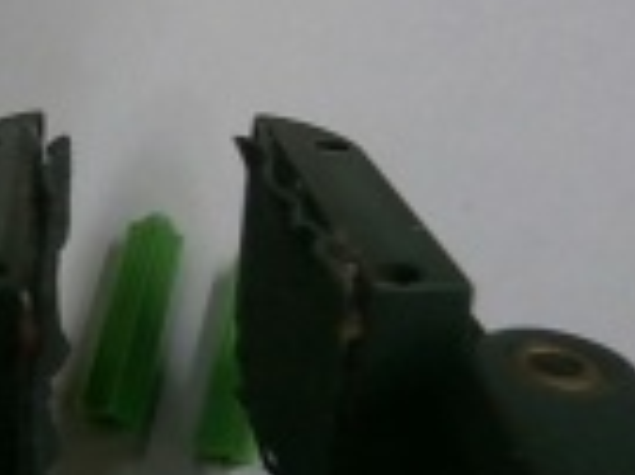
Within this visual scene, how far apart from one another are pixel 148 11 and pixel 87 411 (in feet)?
0.184

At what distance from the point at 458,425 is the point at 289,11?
0.082 m

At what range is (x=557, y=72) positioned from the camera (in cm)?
15.2

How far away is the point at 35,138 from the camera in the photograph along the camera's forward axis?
94mm

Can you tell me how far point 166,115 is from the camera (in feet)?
0.430

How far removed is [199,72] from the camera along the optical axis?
0.443ft

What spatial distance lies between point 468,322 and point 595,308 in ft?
0.215

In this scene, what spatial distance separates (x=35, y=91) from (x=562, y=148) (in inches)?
2.77

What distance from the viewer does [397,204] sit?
3.40 inches

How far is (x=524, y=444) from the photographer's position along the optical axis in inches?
2.67

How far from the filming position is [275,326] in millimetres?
90

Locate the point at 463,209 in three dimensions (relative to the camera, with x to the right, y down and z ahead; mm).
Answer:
(18, -4, 139)

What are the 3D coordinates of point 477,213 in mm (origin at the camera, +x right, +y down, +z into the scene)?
(19, -3, 139)

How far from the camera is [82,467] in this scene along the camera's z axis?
11.0cm

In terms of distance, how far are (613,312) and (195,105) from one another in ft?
0.188

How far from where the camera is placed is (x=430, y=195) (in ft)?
0.454

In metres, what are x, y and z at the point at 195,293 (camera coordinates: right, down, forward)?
(-0.015, 0.007, 0.123)
